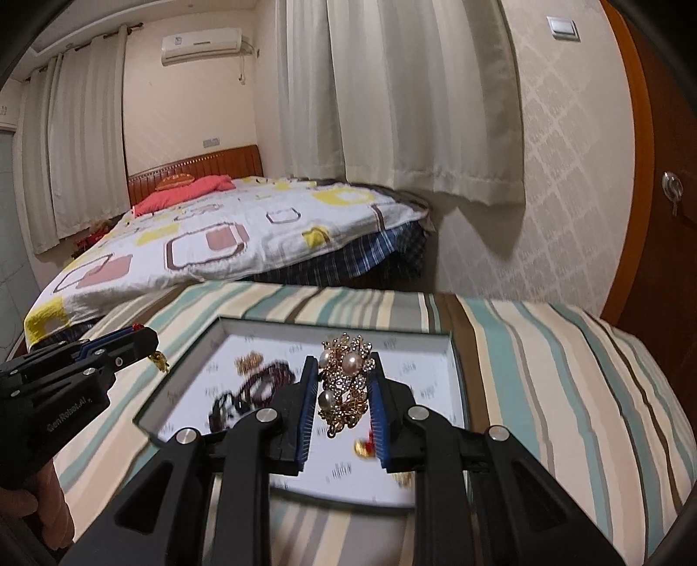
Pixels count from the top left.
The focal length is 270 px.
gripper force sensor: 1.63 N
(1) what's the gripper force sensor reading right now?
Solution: 1.63 N
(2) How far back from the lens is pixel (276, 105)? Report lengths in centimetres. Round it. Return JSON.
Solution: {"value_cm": 178}
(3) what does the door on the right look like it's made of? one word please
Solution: wood
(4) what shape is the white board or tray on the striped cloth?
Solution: it's rectangular.
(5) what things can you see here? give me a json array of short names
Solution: ["bed", "pillow", "curtains", "air conditioner", "door", "striped cloth", "white tray", "jewelry", "robot gripper", "hand"]
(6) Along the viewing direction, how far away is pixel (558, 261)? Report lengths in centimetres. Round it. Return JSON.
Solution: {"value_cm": 58}
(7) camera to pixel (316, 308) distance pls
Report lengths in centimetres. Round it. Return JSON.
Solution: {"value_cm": 42}
